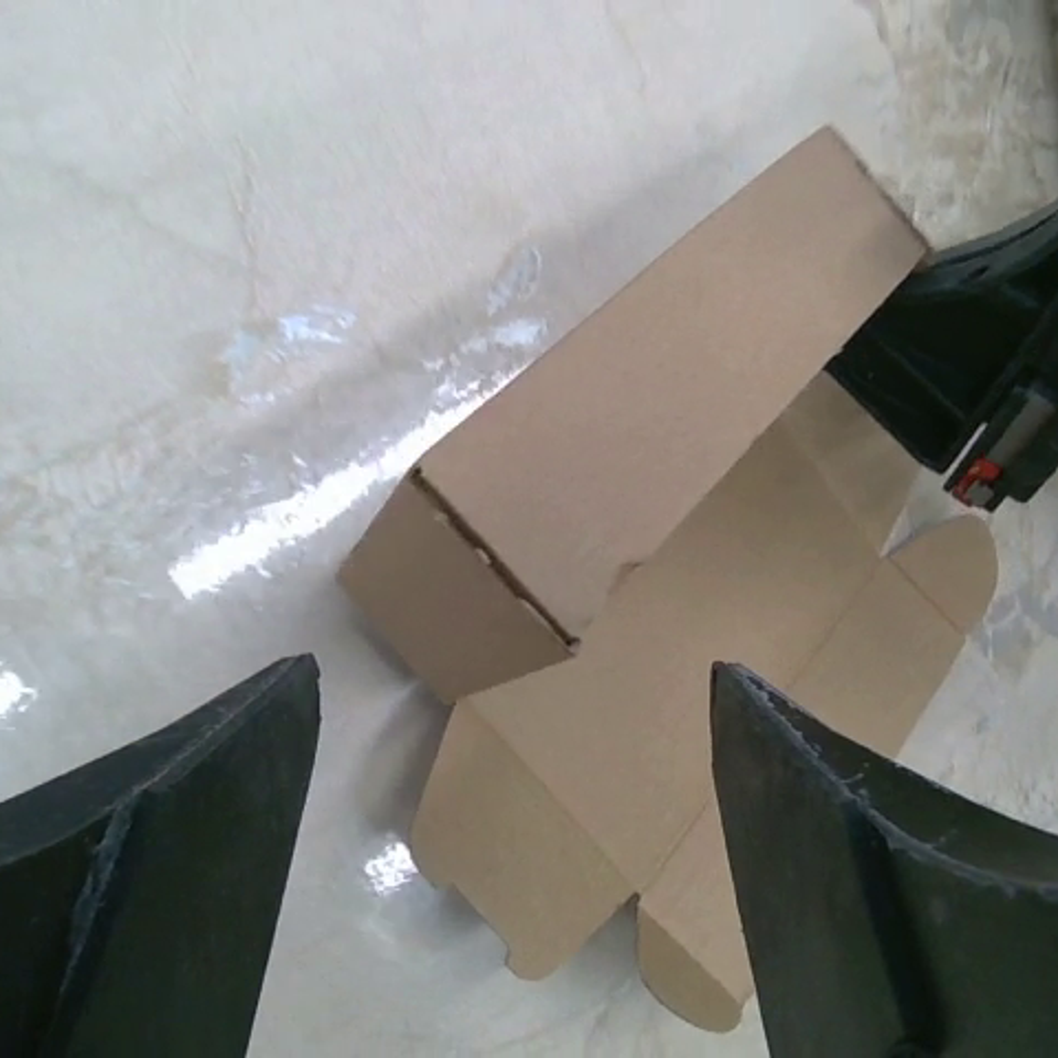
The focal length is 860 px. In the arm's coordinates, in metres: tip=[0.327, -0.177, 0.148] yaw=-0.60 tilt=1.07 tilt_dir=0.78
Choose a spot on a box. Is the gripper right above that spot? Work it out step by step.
Box: at (668, 501)
Spot straight below the gripper: (389, 691)
Gap right in the picture ≈ 0.047 m
Gap up in the picture ≈ 0.042 m
Picture right, in the arm's axes = (cos(yaw), sin(yaw)) = (cos(-0.60), sin(-0.60)) = (0.825, -0.565)
Picture up, in the arm's axes = (-sin(yaw), cos(yaw)) = (0.565, 0.825)
Move = gap right * picture right + gap up * picture up = 0.047 * (0.825, -0.565) + 0.042 * (0.565, 0.825) = (0.063, 0.008) m
New position = tip + move = (0.327, -0.177) + (0.063, 0.008) = (0.390, -0.169) m
Length of the move = sqrt(0.063^2 + 0.008^2) = 0.064 m
Lined up (within 0.02 m)? 0.064 >= 0.02, so no
